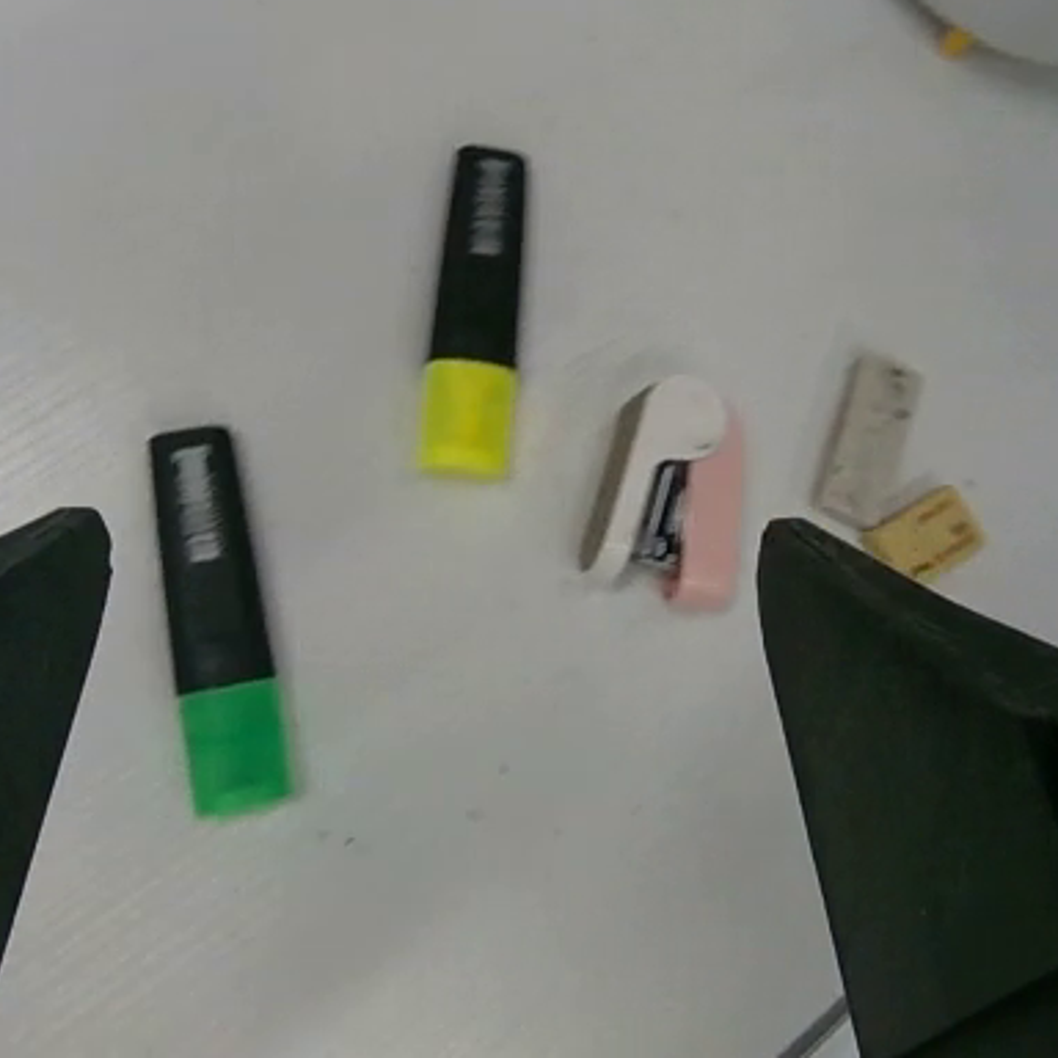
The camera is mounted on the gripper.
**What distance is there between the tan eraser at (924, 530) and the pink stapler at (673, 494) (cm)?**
Close to 8.6 centimetres.

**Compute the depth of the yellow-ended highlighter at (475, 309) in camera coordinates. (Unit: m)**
Depth: 0.322 metres.

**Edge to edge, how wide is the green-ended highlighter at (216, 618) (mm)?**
Close to 26 millimetres.

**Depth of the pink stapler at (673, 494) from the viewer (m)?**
Estimated at 0.311 metres.

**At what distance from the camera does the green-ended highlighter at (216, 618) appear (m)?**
Somewhere near 0.290 metres.

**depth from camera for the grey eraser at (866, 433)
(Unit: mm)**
The depth is 338 millimetres.

